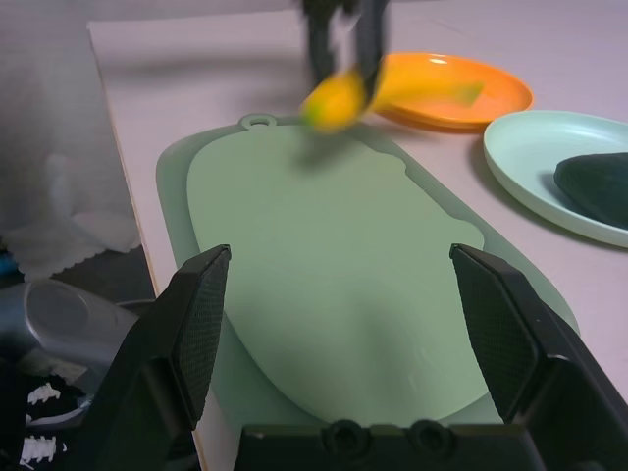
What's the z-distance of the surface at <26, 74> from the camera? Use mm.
779 mm
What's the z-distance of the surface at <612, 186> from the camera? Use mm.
260 mm
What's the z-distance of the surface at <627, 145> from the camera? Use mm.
352 mm
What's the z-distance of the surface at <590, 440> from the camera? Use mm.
70 mm
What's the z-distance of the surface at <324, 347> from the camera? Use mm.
202 mm
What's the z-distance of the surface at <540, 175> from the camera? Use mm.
319 mm
